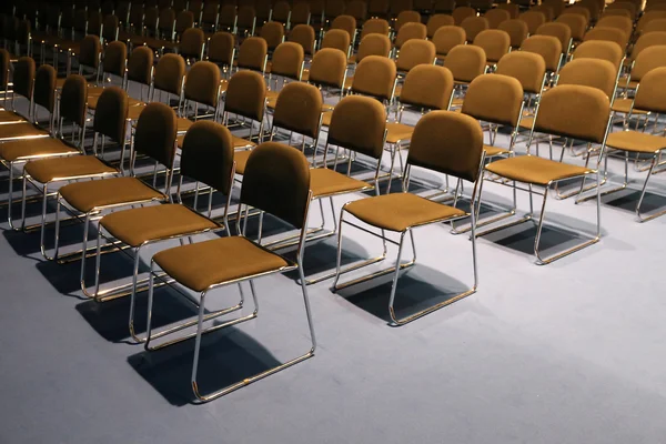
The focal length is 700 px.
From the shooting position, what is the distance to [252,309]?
12.3ft

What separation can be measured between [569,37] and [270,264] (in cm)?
675

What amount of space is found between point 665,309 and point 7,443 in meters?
3.38

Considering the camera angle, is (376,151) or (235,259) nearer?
(235,259)

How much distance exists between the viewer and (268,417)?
2.87 metres

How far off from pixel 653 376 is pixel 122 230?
8.64ft

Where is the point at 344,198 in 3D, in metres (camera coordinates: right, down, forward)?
(0.09, -0.19, 5.62)

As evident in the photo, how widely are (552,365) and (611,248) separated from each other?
173 cm

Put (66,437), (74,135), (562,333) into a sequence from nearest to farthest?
(66,437) < (562,333) < (74,135)

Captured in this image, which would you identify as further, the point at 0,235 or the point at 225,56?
the point at 225,56

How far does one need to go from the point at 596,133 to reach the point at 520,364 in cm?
227

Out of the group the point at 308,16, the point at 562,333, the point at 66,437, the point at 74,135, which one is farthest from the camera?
the point at 308,16

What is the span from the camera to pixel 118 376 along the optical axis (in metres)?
3.10

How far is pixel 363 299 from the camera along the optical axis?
12.9 feet

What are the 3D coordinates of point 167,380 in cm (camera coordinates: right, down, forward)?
(-74, 70, 311)

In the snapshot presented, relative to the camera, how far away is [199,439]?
272cm

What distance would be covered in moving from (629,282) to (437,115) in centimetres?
154

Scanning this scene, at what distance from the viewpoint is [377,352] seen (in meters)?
3.39

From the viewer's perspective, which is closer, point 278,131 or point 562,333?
point 562,333

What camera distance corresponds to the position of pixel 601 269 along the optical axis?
14.5 feet

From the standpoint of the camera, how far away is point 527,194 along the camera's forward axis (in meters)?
5.77

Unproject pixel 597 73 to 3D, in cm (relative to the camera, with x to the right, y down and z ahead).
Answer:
(233, -131, 617)

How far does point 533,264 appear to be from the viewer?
4.45 m
